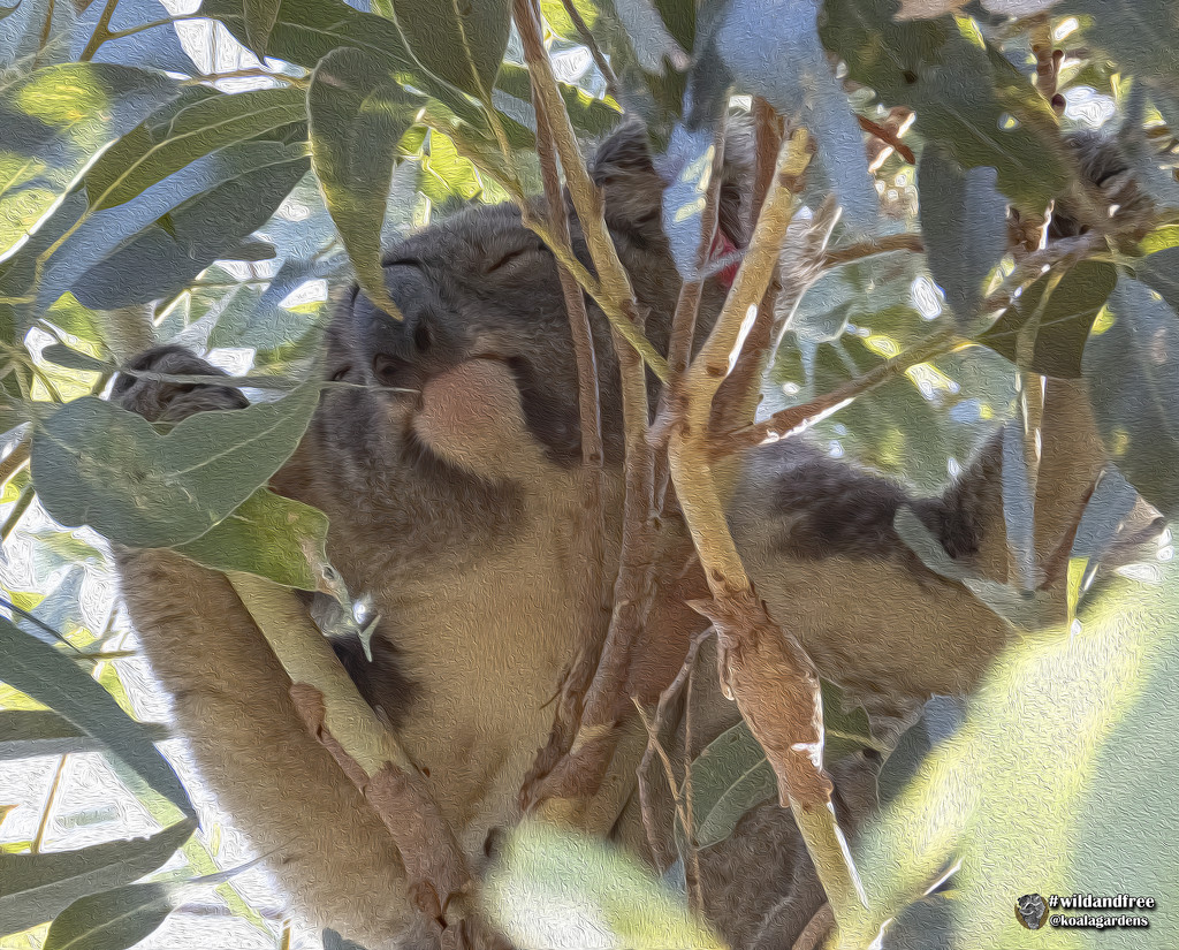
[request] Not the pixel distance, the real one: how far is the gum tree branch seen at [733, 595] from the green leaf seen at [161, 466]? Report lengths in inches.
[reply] About 8.3in apart.
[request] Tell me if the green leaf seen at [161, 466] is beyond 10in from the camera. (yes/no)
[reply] Yes.
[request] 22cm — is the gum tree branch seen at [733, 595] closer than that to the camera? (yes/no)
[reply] No.
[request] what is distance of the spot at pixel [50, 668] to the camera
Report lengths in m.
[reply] About 0.580m.
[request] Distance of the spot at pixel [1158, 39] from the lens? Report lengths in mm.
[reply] Roughly 550mm from the viewpoint.
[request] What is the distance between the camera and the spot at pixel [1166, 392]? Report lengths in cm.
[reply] Somewhere near 55.4cm.
